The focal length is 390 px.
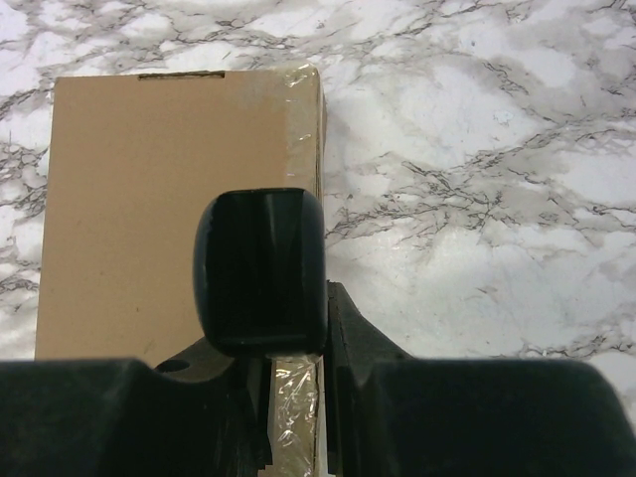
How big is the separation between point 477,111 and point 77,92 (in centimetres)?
29.2

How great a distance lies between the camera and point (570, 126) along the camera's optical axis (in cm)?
29.8

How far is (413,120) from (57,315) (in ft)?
0.947

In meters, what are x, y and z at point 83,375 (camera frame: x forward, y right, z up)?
(0.039, -0.024, -0.013)

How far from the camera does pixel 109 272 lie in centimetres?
24.9

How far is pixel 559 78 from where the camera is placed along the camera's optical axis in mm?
302

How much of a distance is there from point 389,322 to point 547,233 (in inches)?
5.40

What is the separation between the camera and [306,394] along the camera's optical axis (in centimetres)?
23.2

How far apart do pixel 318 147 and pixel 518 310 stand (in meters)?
0.190

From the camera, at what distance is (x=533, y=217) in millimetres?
294

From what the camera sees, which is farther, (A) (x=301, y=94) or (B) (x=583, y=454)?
(A) (x=301, y=94)

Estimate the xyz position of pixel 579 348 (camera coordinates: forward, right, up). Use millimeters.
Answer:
(283, 190, -78)

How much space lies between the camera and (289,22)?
0.324m

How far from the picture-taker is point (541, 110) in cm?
30.1

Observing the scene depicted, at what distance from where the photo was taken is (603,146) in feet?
0.967

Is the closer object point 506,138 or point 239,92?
point 239,92

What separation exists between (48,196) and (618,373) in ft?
1.370

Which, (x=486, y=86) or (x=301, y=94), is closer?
(x=301, y=94)

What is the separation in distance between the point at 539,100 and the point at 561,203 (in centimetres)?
8.2

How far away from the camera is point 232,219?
94mm

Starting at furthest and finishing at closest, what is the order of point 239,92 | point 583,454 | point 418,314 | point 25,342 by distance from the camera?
point 25,342 → point 418,314 → point 239,92 → point 583,454

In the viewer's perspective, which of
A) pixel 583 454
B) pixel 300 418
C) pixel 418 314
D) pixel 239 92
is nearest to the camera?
pixel 583 454

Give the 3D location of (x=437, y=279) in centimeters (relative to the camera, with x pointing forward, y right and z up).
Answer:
(29.5, 8.8, -2.9)
